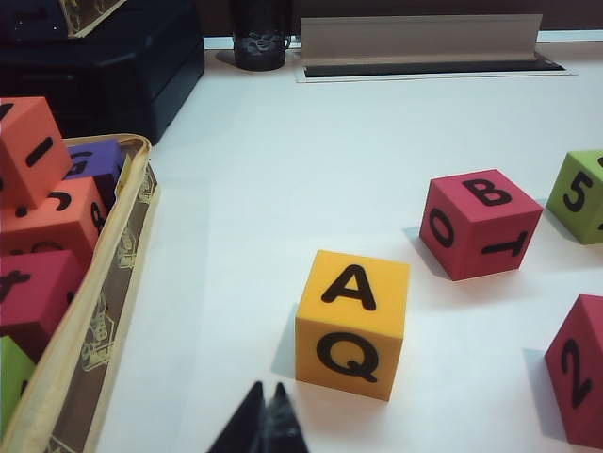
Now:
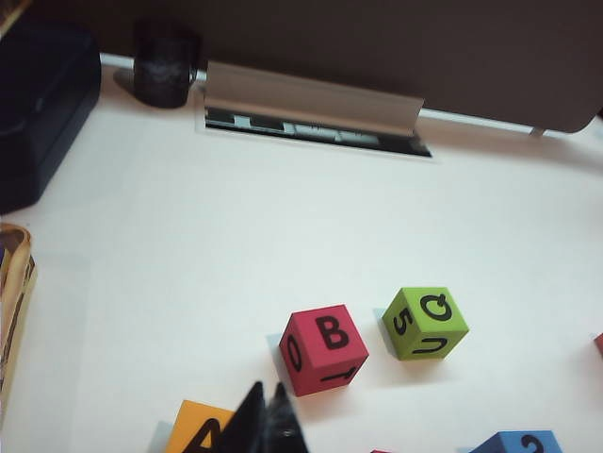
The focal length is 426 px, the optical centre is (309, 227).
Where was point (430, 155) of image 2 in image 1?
[562, 68]
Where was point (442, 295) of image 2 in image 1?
out of view
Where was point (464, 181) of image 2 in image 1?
out of view
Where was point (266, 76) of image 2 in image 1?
[360, 23]
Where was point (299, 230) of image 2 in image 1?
[421, 142]
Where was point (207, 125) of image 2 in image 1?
[307, 76]
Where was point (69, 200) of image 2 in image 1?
[185, 140]
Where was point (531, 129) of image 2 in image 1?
out of view
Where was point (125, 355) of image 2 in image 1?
[250, 249]
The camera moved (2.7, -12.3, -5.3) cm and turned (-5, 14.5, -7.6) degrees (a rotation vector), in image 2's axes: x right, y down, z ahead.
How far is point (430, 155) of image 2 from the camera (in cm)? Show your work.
Same point in image 1: (562, 68)
Lens distortion: small
With the camera's turn undone = (562, 68) rotated by (5, -14.5, 7.6) degrees = (457, 71)
Disparity in y = 71 - 155 = -84 px
Pixels from centre = 71 - 227 = -156 px
Depth = (focal length * move down - pixels from centre * move ahead) / disparity = (426 * (-12.3) - (-156) * (-5.3)) / (-84) = (-5239.8 - 826.8) / (-84) = -6066.6 / (-84) = 72.2 cm
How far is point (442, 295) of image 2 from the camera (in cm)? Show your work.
Same point in image 1: out of view, so can't triangulate
Depth by eye ~ 41.5 cm
